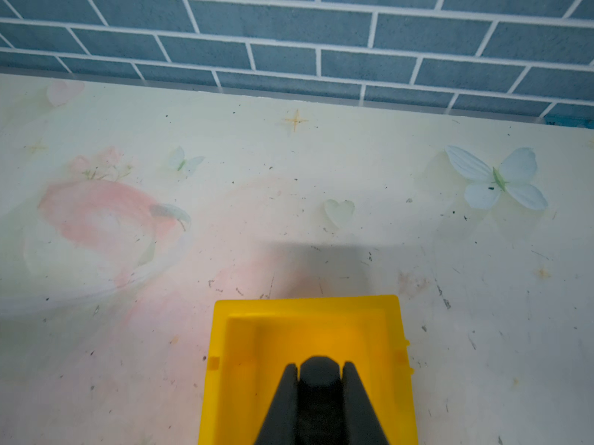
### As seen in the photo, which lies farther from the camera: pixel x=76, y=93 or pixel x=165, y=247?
Pixel x=76, y=93

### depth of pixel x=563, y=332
8.2 inches

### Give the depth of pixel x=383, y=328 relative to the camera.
6.2 inches

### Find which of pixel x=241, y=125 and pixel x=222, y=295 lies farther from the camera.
Pixel x=241, y=125

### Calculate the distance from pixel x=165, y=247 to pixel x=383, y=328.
8.8 inches

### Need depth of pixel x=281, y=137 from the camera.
12.6 inches

